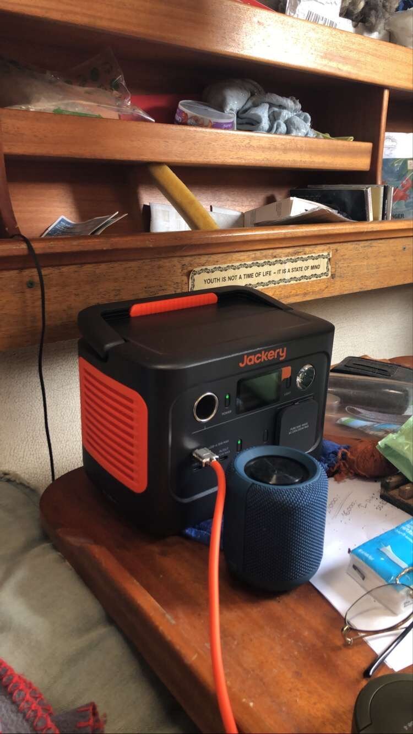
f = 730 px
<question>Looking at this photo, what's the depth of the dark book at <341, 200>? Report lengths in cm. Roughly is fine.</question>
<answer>Maybe 105 cm.</answer>
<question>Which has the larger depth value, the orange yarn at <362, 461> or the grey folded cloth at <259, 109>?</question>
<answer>That would be the grey folded cloth.</answer>
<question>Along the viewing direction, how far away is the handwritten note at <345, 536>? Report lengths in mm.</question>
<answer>I'd say 651 mm.</answer>
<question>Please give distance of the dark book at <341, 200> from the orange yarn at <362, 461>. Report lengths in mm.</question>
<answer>Roughly 462 mm in a straight line.</answer>
